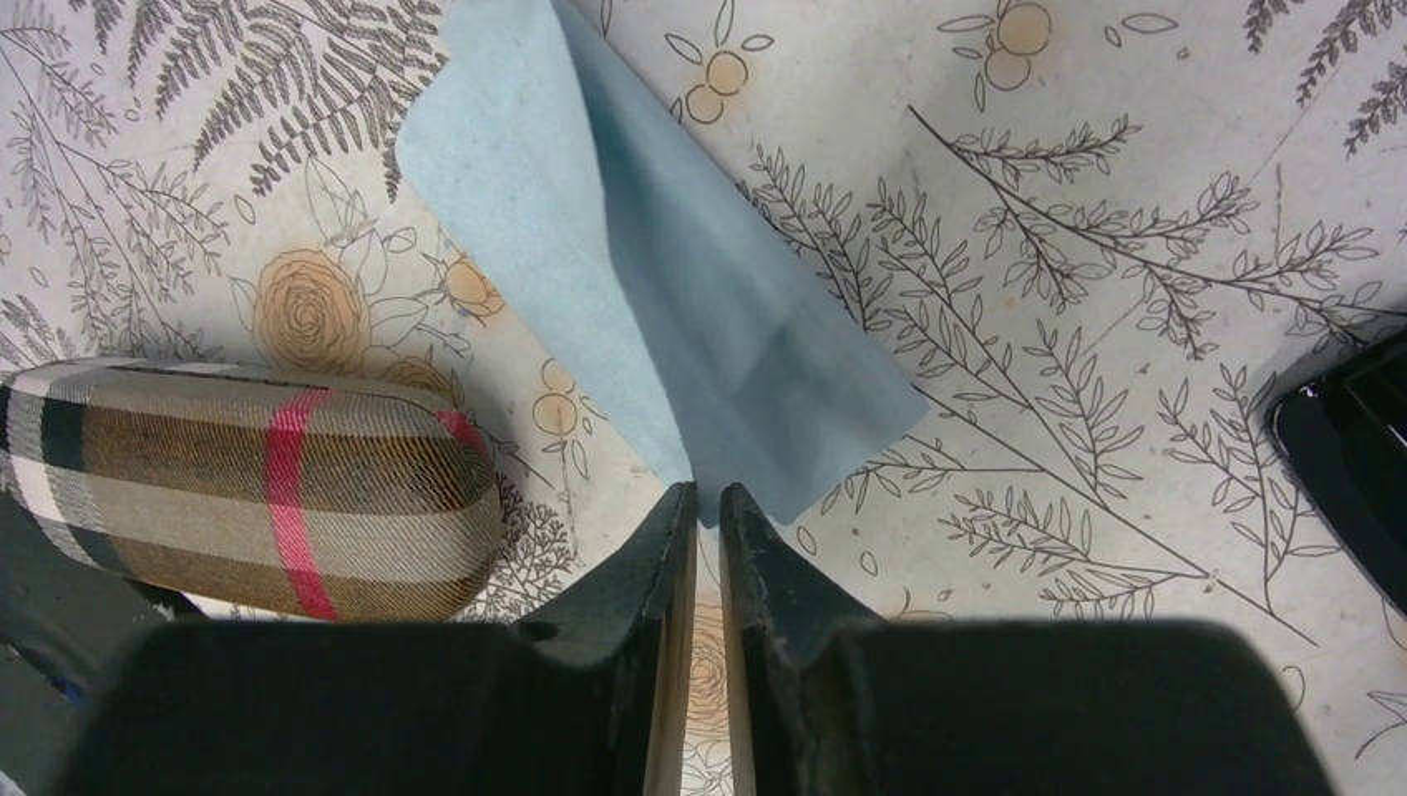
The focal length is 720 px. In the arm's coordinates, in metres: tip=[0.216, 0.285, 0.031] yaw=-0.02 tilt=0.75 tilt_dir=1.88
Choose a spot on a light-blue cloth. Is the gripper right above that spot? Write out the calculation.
Light-blue cloth: pixel (749, 390)
Where the gripper would land: (733, 468)
Error right in the picture ≈ 0.004 m
Error up in the picture ≈ 0.018 m
Picture right, in the arm's axes = (cos(yaw), sin(yaw)) = (cos(-0.02), sin(-0.02)) = (1.000, -0.020)
Picture up, in the arm's axes = (-sin(yaw), cos(yaw)) = (0.020, 1.000)
Move = error right * picture right + error up * picture up = 0.004 * (1.000, -0.020) + 0.018 * (0.020, 1.000) = (0.004, 0.018) m
New position = tip + move = (0.216, 0.285) + (0.004, 0.018) = (0.220, 0.303) m
Length of the move = sqrt(0.004^2 + 0.018^2) = 0.018 m
Lined up (within 0.02 m)? 0.018 < 0.02, so yes
